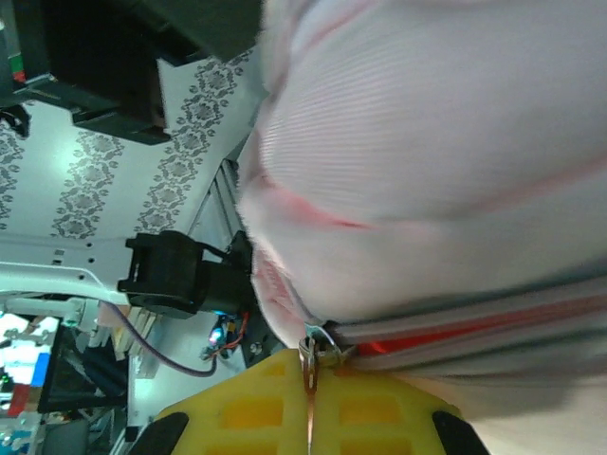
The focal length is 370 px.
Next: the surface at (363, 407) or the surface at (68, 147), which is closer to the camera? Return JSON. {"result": "surface at (363, 407)"}
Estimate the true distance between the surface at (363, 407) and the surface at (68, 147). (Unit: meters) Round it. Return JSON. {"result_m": 0.68}
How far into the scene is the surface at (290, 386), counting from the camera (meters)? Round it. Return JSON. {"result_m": 0.07}
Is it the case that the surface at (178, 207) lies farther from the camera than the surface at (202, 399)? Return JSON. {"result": true}
